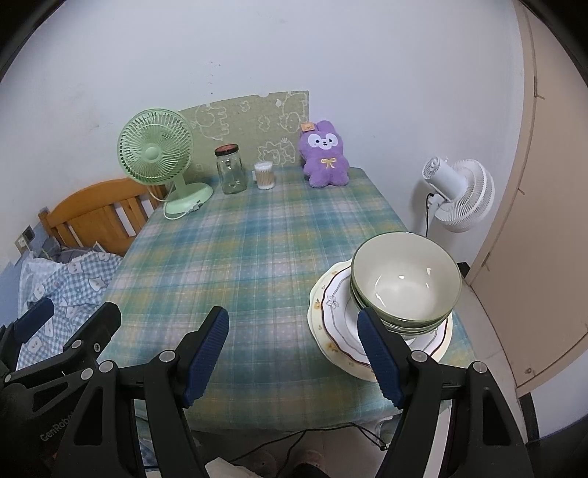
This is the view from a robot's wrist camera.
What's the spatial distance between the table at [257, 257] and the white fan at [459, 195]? The distance is about 0.691m.
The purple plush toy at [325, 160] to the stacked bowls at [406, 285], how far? It comes to 0.466m.
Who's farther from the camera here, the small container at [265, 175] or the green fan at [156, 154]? The small container, I'd say.
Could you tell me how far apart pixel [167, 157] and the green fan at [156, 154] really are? Straight line: 0.031m.
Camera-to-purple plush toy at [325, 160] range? 0.605m or so.
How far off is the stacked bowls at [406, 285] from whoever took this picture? Estimated at 0.253m.
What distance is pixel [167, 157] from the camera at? Approximately 0.463m.
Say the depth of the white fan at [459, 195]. Roughly 0.602m.
